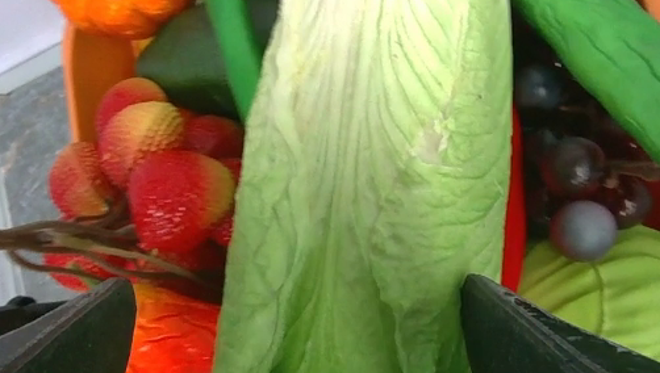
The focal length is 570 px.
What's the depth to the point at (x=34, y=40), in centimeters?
52.8
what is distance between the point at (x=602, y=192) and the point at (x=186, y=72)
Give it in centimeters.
17.5
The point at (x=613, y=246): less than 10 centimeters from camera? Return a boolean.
false
